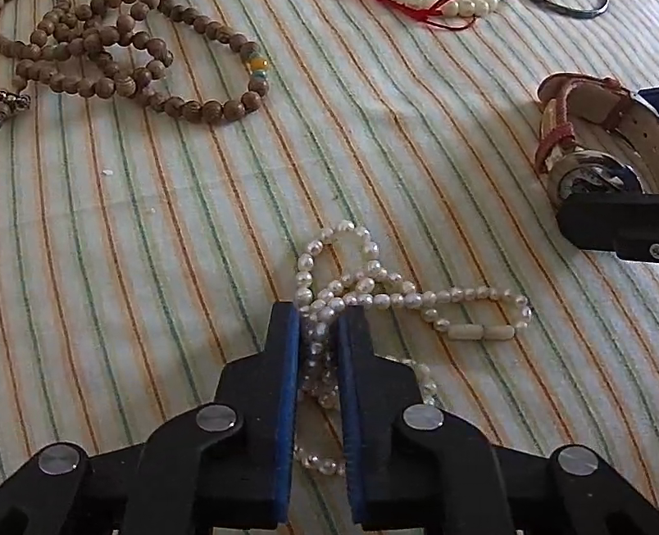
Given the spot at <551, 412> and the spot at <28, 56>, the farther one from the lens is the spot at <28, 56>.
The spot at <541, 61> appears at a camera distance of 18 centimetres.
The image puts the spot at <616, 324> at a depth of 14 centimetres.
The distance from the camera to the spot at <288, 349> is 10 centimetres.
